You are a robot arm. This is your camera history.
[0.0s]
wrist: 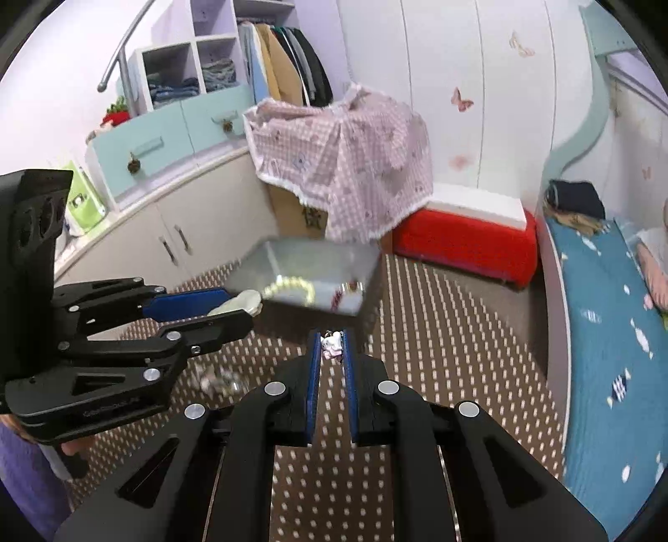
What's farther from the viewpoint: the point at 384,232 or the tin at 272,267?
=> The point at 384,232.
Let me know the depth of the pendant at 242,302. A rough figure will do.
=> 15cm.
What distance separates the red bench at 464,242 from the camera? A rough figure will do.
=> 114cm.
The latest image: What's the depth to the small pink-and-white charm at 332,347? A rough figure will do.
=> 13cm.
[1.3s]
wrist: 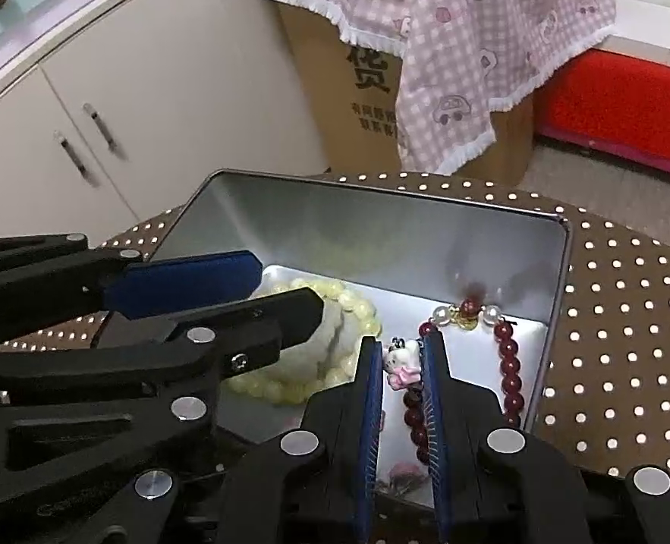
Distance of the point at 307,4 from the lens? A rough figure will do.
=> 77cm.
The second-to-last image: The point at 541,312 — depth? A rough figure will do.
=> 98cm.
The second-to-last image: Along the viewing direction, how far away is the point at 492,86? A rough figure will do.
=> 82cm.
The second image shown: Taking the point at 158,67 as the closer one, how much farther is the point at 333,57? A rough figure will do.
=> 14cm.
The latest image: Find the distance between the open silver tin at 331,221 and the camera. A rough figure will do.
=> 19cm.
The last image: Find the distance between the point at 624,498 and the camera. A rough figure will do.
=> 6cm.
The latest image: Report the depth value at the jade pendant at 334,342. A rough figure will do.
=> 20cm.
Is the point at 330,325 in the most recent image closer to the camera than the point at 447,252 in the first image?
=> Yes.
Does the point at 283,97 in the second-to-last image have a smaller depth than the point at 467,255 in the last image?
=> No.
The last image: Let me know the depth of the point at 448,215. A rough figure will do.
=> 15cm.
